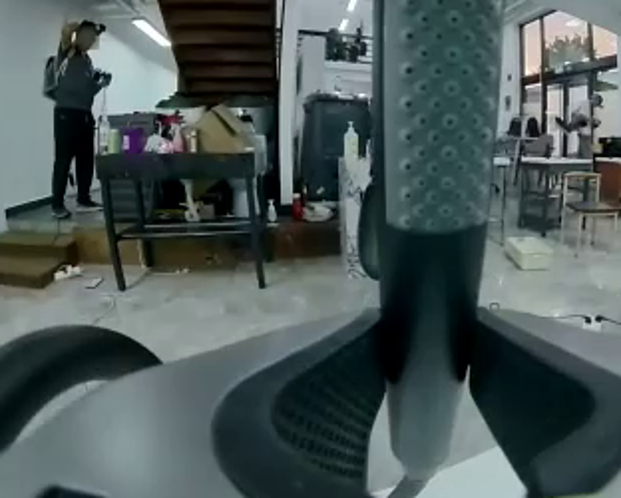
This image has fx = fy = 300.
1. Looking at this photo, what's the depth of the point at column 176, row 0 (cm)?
about 241.6 cm
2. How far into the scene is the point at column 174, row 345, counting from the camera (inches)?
about 58.6 in
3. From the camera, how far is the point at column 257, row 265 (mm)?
about 1978 mm
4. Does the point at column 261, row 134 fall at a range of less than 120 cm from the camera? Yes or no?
no
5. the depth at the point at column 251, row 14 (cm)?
about 263.3 cm
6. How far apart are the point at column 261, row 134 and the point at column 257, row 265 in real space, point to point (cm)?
about 157.2 cm
